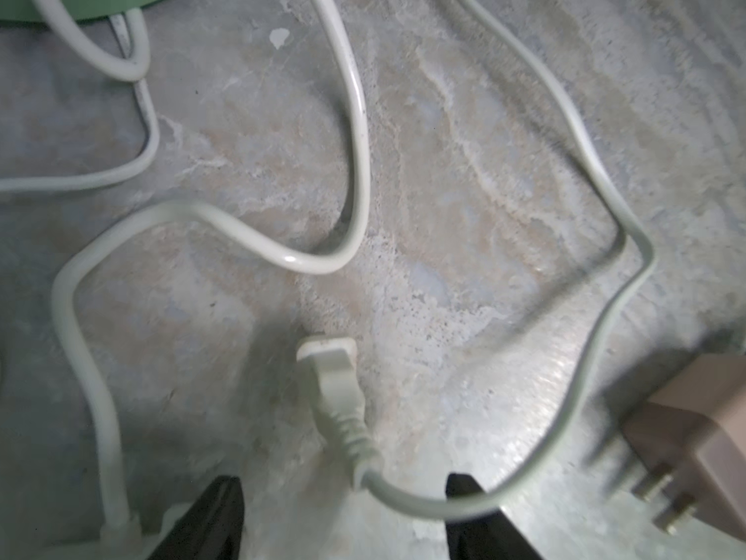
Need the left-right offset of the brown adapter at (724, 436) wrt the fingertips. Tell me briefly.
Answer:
Best guess: 4.9 inches right.
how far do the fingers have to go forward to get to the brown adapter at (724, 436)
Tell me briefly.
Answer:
Estimated 0.6 inches.
